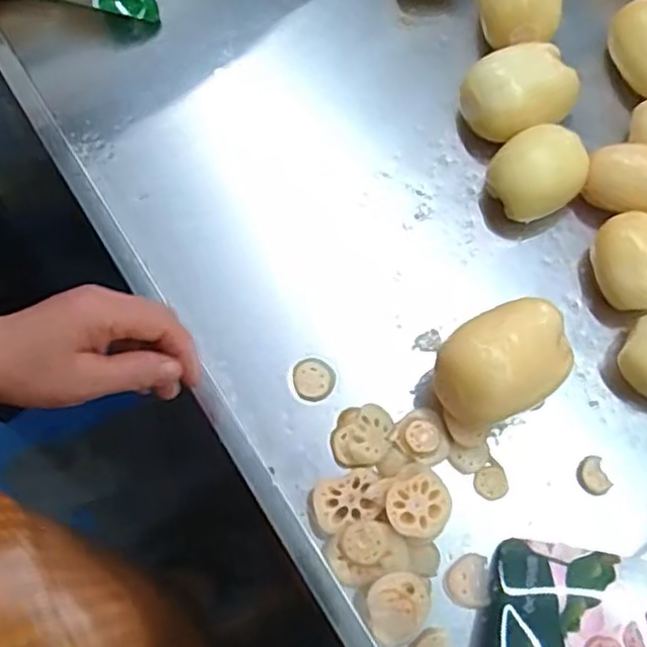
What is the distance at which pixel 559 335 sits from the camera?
1.619ft

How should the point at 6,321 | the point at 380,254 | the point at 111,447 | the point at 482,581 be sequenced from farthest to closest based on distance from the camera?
1. the point at 111,447
2. the point at 380,254
3. the point at 482,581
4. the point at 6,321

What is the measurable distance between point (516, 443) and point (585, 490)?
61mm

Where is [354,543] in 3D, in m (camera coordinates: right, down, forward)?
(0.022, 0.155, 0.475)

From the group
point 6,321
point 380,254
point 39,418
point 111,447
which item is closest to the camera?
point 6,321

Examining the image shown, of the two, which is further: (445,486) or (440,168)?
(440,168)

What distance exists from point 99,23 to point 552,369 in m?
0.533

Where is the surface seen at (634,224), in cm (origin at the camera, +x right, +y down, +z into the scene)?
(24.4, -7.7, 52.9)

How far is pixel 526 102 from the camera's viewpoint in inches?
22.21

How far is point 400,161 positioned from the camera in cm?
60.6

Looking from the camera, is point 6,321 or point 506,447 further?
point 506,447

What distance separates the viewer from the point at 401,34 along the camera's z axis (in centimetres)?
67.6

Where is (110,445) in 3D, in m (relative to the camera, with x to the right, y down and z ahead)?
(-0.443, 0.254, 1.405)

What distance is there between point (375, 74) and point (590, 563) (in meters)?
0.470

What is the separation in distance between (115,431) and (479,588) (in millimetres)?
1082

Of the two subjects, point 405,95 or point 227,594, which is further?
point 227,594

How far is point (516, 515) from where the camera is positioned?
1.650 feet

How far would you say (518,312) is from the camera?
1.608 feet

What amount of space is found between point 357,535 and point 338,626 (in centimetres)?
6.1

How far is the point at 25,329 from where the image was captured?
38.8cm

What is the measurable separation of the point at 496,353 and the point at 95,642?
314 millimetres

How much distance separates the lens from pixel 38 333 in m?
0.386

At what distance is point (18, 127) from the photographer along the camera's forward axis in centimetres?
118.4
